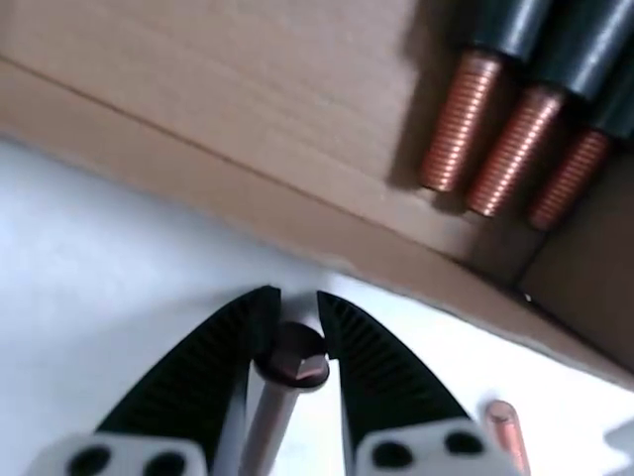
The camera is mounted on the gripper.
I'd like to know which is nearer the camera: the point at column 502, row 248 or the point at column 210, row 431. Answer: The point at column 210, row 431.
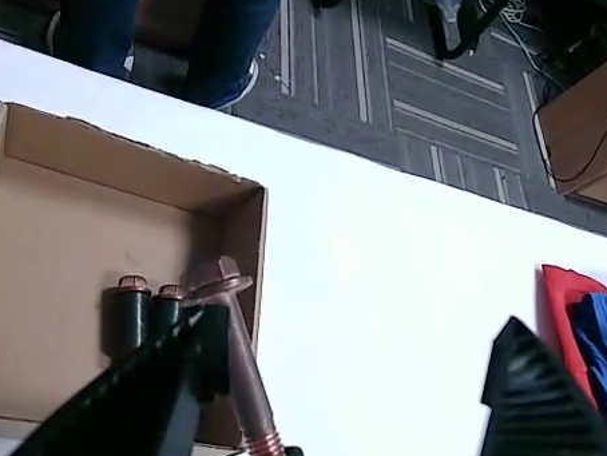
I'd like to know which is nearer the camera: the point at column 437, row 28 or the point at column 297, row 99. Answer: The point at column 297, row 99.
